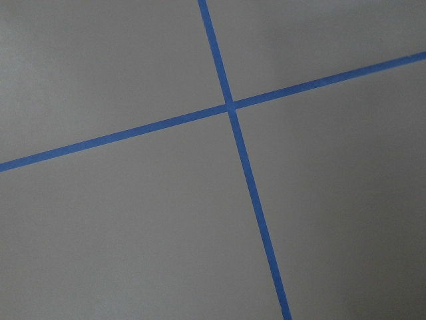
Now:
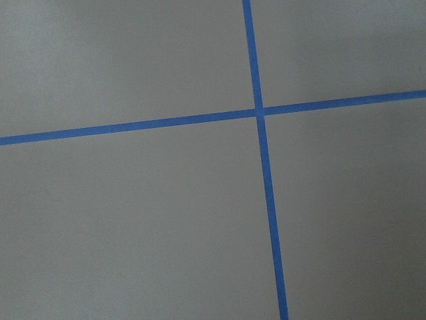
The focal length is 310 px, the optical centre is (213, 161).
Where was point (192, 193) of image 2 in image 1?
[176, 197]
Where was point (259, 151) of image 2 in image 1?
[235, 146]
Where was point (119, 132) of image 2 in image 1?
[93, 147]
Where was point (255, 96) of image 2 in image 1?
[223, 91]
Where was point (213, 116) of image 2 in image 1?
[185, 117]
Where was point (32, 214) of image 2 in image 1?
[19, 242]
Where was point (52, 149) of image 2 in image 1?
[29, 174]
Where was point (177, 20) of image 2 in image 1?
[134, 25]
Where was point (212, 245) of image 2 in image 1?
[203, 244]
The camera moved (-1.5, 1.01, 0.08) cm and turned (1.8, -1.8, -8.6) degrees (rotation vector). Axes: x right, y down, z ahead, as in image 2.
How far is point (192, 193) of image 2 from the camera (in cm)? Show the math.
Match in image 1: (176, 197)
Lens distortion: small
With the camera's turn undone = (176, 197) rotated by (-1.8, 1.8, 8.6) degrees = (180, 202)
Parallax in x = 180 − 192 = -12 px
Pixels from centre = 180 − 213 = -33 px
Depth = (focal length × move right − pixels from centre × move ahead) / parallax = (310 × (-1.5) − (-33) × 0.08) / (-12) = (-465 − (-2.64)) / (-12) = -462.36 / (-12) = 38.5 cm
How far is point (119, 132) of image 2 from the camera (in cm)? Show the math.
Match in image 1: (93, 147)
Lens distortion: small
With the camera's turn undone = (93, 147) rotated by (-1.8, 1.8, 8.6) degrees = (107, 140)
Parallax in x = 107 − 119 = -12 px
Pixels from centre = 107 − 213 = -106 px
Depth = (focal length × move right − pixels from centre × move ahead) / parallax = (310 × (-1.5) − (-106) × 0.08) / (-12) = (-465 − (-8.48)) / (-12) = -456.52 / (-12) = 38.0 cm
